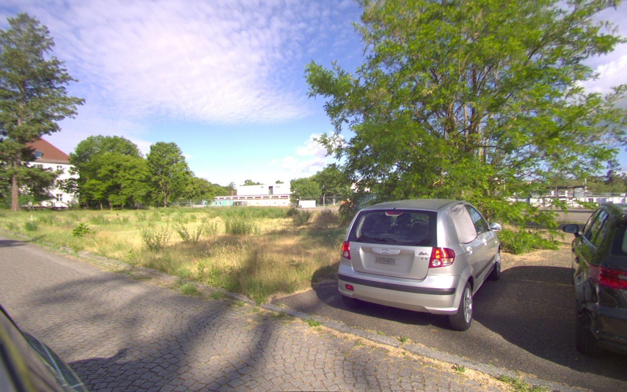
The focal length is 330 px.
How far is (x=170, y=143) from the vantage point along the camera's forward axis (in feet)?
181

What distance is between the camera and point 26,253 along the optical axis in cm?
1047

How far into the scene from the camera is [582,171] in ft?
27.5

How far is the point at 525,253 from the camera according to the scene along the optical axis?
7.76 meters

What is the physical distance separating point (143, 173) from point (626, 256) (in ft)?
185

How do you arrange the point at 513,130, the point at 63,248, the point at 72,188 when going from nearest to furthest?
the point at 513,130 < the point at 63,248 < the point at 72,188

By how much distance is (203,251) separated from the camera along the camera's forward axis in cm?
1008

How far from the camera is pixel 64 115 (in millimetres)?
49262

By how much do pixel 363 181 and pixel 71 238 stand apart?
1159cm

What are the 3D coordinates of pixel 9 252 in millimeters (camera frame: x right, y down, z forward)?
(-9890, 1836, 10770)

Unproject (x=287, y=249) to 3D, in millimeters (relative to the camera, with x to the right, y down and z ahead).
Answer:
(-632, 1571, 9729)

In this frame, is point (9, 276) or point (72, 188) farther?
point (72, 188)

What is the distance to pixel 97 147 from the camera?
249 feet

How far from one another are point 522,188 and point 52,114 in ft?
195

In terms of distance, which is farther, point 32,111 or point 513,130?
point 32,111

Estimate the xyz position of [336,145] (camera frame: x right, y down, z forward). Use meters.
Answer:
(0.98, -1.66, 11.28)

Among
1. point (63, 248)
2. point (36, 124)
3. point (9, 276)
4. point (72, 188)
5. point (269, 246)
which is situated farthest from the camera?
point (72, 188)

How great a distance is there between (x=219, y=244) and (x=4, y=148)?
53245 mm

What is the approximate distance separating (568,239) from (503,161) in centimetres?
450

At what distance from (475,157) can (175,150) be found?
54.5m

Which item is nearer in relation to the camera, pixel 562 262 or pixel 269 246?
pixel 562 262

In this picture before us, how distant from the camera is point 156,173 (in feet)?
182

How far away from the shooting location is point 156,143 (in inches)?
2129
